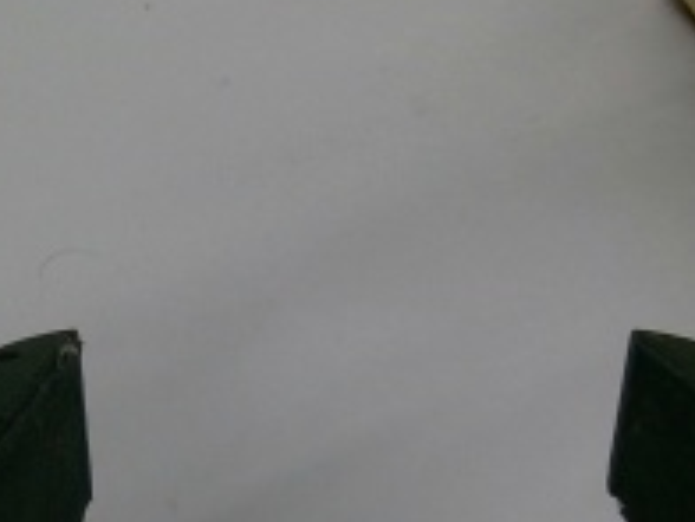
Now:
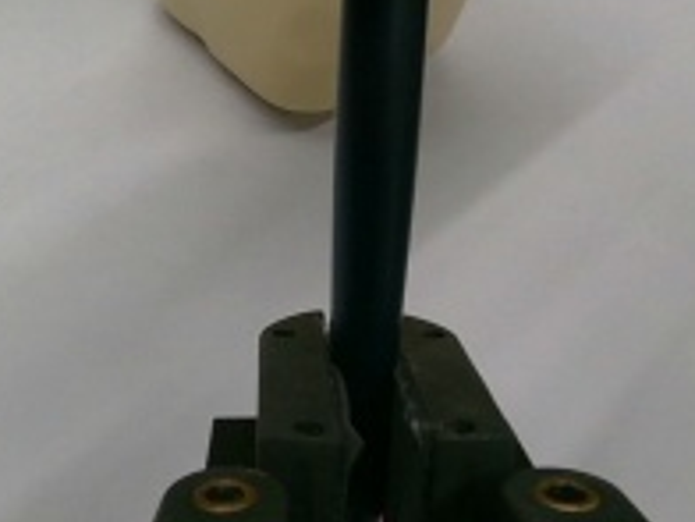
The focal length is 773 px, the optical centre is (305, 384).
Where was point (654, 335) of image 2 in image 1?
out of view
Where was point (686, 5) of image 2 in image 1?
out of view
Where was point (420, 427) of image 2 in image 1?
on the gripper
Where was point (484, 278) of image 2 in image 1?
out of view
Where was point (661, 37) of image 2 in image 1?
out of view
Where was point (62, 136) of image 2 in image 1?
[587, 83]
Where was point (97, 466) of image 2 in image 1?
[618, 346]
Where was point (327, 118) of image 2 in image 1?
out of view
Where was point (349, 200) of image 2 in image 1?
moved
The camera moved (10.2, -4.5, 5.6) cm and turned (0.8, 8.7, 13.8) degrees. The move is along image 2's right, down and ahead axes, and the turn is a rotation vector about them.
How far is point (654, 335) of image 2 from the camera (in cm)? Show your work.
Same point in image 1: out of view, so can't triangulate
Depth ≈ 23.3 cm
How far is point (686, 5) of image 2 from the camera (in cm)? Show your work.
Same point in image 1: out of view, so can't triangulate
Depth ≈ 31.6 cm
